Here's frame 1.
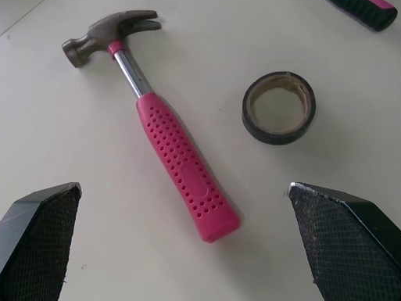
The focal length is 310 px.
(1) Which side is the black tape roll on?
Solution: right
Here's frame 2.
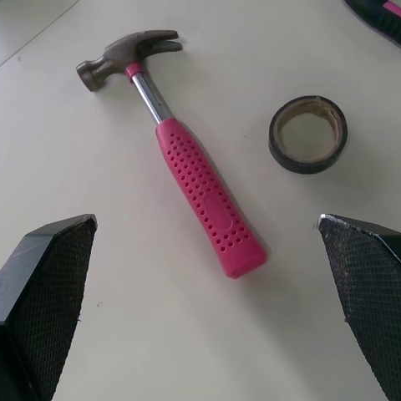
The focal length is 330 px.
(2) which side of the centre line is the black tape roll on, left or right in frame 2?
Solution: right
